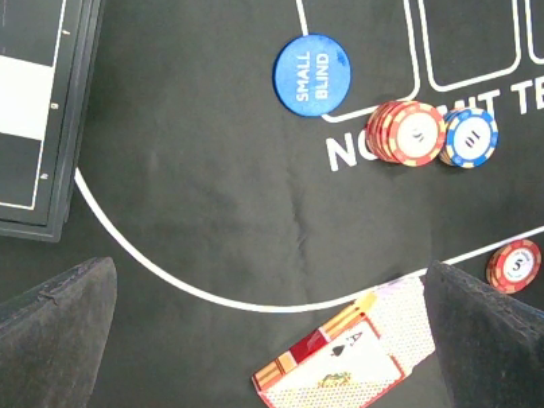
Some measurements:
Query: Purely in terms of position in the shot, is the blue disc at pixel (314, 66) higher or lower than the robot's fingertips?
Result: In the shot, the blue disc at pixel (314, 66) appears higher than the robot's fingertips.
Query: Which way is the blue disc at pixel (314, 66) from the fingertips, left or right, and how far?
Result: Roughly 0.025 metres right for the blue disc at pixel (314, 66).
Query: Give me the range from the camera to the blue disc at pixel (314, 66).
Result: Maybe 0.321 metres.
